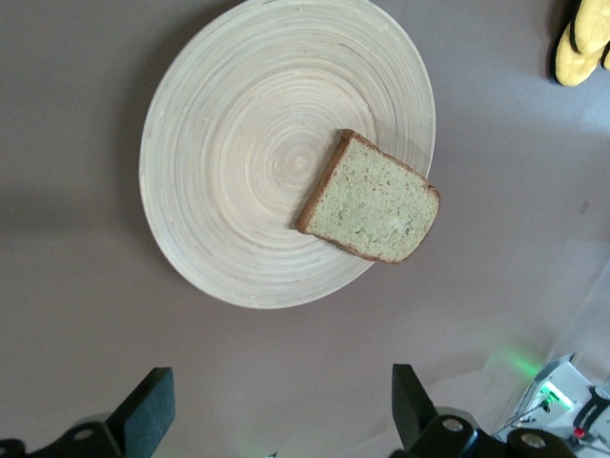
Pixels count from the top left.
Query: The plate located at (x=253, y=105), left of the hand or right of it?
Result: Left.
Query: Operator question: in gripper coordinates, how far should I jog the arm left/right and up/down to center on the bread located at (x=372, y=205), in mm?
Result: 79 mm right, 71 mm up.
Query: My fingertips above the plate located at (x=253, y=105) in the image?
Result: No.
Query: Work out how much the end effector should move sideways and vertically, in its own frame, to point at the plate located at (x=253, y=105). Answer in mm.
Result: 38 mm left, 160 mm up.
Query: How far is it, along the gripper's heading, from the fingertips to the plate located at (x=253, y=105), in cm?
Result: Around 17.5 cm.
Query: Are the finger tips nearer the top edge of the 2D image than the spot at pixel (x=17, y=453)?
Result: Yes.
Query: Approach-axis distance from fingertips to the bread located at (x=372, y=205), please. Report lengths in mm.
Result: Around 244 mm.
